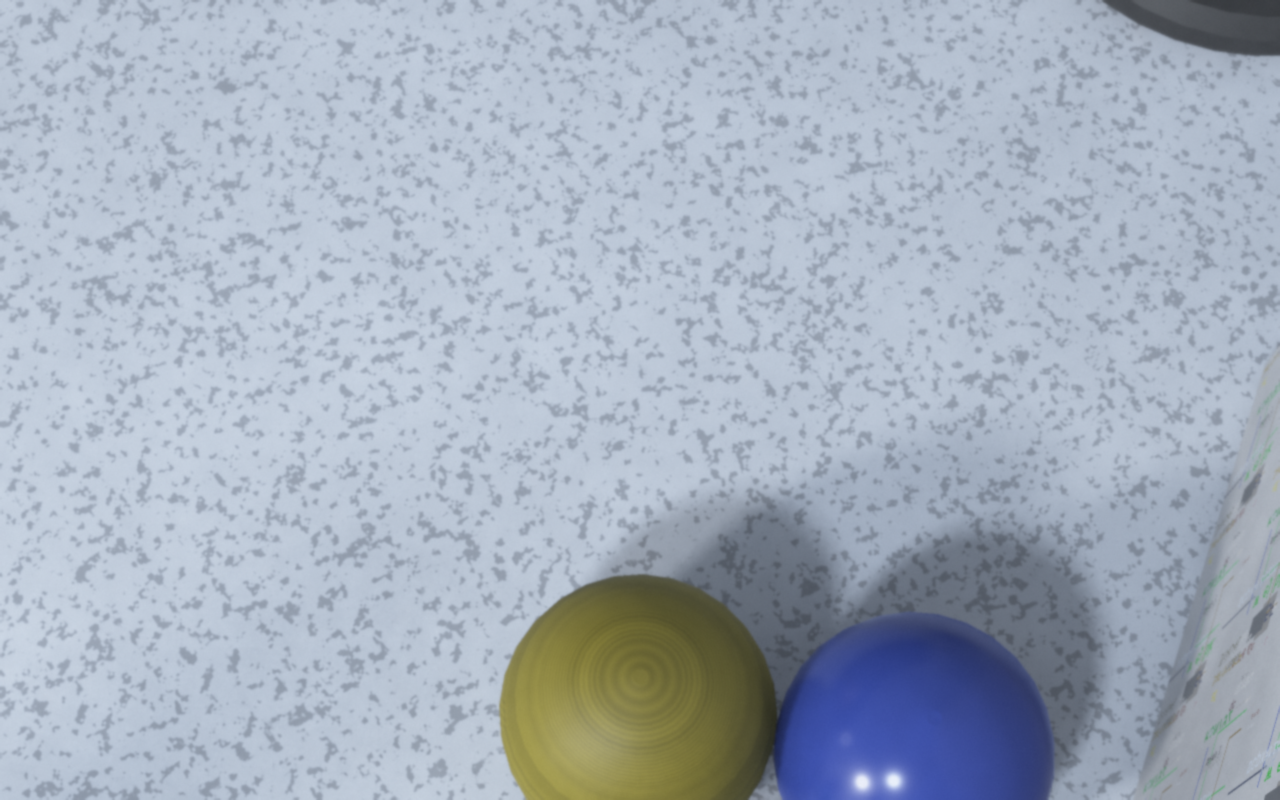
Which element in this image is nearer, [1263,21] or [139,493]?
[139,493]

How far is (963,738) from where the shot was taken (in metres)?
0.451

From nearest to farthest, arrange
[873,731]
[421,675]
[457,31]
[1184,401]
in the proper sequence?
[873,731] → [421,675] → [1184,401] → [457,31]

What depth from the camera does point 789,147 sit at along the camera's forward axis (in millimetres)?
584

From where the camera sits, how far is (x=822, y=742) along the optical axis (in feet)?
1.508

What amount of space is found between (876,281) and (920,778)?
0.168 m

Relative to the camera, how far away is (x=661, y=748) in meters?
0.452

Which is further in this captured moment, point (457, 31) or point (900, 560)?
point (457, 31)

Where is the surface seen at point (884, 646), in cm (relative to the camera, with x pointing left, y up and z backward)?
(-5.6, -5.7, -46.5)

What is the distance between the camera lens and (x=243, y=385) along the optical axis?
1.811 ft

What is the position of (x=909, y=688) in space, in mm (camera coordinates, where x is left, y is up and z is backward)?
(-61, -65, -455)

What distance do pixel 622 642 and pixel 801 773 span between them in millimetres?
52

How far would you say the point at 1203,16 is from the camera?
0.586 metres

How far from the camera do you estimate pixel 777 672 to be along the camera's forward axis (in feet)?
1.717

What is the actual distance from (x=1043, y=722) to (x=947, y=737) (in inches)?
1.18

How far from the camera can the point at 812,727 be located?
0.463m

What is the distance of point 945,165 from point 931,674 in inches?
7.19

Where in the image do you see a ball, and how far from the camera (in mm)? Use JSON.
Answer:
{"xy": [913, 717], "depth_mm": 452}
